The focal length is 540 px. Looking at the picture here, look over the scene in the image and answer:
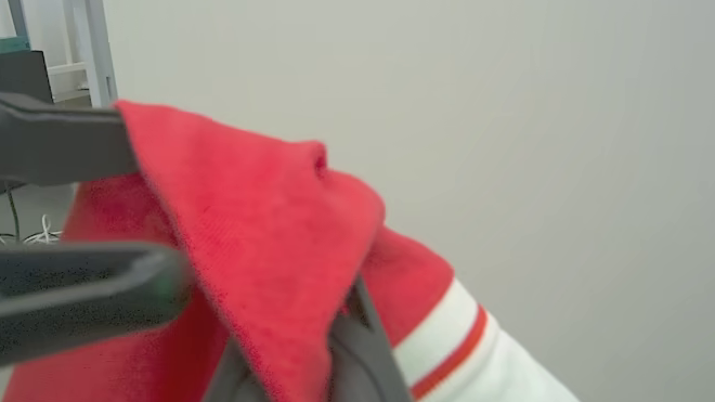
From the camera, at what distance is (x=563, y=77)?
22.15 inches

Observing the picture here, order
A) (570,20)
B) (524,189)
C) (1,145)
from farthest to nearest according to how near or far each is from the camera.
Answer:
(524,189) → (570,20) → (1,145)

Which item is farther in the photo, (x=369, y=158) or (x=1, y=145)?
(x=369, y=158)

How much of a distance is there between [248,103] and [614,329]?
1.744 ft

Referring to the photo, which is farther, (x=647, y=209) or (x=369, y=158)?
(x=369, y=158)

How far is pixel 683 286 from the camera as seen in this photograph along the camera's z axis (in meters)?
0.59

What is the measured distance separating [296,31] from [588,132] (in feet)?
1.15

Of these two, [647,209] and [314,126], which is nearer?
[647,209]

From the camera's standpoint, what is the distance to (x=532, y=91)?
1.893ft

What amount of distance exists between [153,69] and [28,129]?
73.1 cm

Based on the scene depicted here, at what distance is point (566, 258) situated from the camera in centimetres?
62.5

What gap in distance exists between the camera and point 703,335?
598mm

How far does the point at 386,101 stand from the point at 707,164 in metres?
0.33

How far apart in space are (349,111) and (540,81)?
0.22 m

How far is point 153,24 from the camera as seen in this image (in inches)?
28.36

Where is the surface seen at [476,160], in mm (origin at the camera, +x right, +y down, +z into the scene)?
(133, -45, 623)

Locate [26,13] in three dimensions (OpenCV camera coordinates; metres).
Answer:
(-1.314, -0.747, 2.000)

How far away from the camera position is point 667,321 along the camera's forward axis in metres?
0.61

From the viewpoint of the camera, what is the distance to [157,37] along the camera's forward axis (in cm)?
72.5

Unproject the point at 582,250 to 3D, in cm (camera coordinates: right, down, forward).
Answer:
(25.0, 5.7, 61.4)

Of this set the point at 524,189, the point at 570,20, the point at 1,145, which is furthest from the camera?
the point at 524,189

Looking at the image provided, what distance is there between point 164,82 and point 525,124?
0.49 meters

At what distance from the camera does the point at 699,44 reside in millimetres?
512
